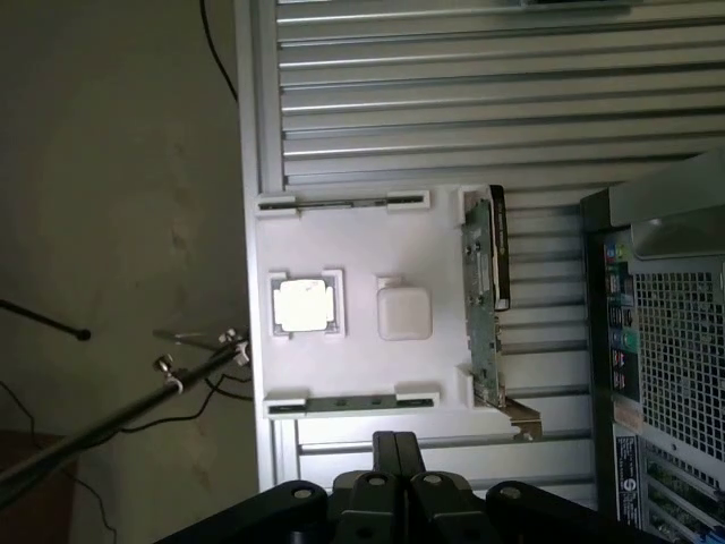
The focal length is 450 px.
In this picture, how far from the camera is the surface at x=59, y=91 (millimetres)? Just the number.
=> 1214
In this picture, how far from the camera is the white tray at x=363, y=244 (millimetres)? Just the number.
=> 382
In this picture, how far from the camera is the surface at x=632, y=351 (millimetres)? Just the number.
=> 335
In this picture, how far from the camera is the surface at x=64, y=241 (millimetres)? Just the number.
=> 1208
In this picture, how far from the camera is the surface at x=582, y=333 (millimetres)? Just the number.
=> 386
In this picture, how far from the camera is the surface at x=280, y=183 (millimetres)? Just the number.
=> 389
